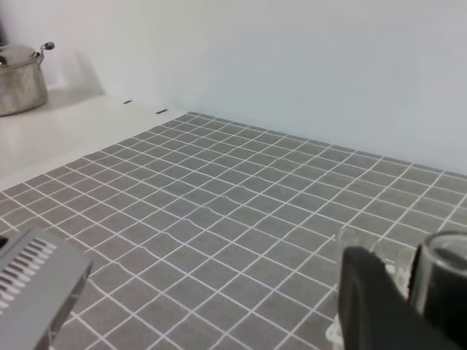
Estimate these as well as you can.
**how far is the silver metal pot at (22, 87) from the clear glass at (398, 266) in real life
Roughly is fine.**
Approximately 98 cm

